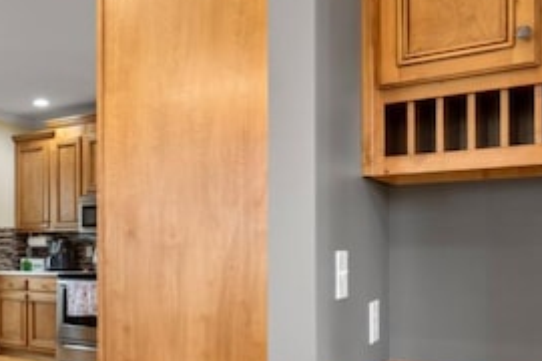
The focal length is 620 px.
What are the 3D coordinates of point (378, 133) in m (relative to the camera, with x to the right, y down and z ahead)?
(0.29, -0.12, 1.85)

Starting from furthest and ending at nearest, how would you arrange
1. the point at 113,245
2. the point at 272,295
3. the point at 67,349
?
the point at 67,349
the point at 113,245
the point at 272,295

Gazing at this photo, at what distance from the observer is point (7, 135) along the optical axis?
6.76m

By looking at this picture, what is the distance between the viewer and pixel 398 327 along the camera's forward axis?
6.71ft

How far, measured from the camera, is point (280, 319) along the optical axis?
1487 mm

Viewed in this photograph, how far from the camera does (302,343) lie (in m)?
1.46

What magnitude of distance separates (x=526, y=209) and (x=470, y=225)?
0.50 ft

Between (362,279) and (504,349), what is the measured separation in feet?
1.64

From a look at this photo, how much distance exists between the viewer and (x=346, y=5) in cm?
175

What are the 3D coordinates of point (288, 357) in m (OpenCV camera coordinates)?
(0.04, 0.43, 1.47)

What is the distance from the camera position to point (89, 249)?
21.7 feet

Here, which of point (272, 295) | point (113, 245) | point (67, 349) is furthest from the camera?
point (67, 349)

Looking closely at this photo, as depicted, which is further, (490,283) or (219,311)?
(490,283)

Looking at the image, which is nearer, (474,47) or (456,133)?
(474,47)

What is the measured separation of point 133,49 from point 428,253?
1.10 metres

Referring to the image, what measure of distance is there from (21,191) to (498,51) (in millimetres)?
5992

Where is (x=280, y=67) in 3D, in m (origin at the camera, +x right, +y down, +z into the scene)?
(0.01, -0.26, 1.56)

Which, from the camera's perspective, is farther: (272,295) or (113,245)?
(113,245)

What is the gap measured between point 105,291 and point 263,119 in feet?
2.26

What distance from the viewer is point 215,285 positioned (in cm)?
161

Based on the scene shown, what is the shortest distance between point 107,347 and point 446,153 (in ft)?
3.57

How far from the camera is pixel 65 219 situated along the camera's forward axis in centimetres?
637

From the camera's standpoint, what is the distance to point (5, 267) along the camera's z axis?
6.54m
